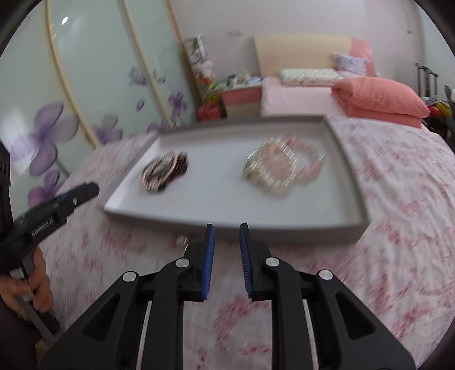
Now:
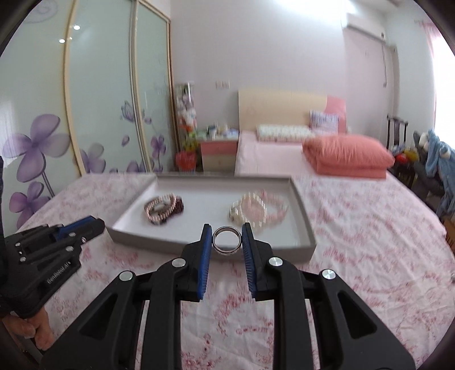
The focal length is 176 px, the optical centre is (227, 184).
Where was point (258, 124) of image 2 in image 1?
[280, 68]
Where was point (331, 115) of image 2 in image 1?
[357, 58]
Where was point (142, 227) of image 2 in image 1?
[138, 200]
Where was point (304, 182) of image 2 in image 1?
[342, 123]
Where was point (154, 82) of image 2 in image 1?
[160, 43]
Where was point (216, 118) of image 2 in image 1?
[236, 67]
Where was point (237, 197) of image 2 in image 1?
[256, 146]
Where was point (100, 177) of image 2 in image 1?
[109, 147]
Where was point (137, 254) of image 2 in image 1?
[130, 235]
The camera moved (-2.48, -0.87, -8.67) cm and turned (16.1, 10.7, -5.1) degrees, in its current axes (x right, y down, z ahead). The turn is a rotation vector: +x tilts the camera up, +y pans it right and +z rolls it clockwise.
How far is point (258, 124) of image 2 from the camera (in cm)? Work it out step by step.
In image 1: (280, 68)
Lens distortion: too large to triangulate
Depth: about 210.8 cm
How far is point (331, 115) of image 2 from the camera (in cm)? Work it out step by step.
In image 1: (357, 58)
Lens distortion: too large to triangulate
Depth: about 185.8 cm
